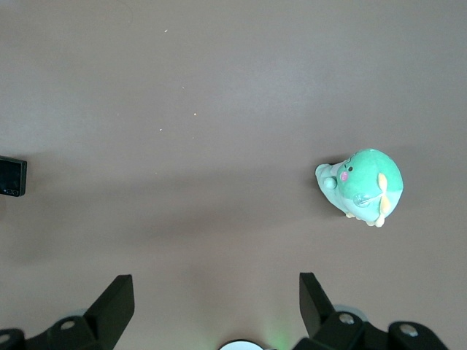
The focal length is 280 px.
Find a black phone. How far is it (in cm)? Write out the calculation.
Position in the image: (13, 168)
Edge pixels: (13, 158), (13, 196)
Size in pixels = 196 − 158 = 38 px
Physical size ≈ 8.7 cm
Distance = focal length × physical size ÷ size in pixels = 280 × 8.7 ÷ 38 = 64.1 cm
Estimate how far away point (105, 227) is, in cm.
65.9
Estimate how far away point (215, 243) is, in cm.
66.1
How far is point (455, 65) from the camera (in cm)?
58.1
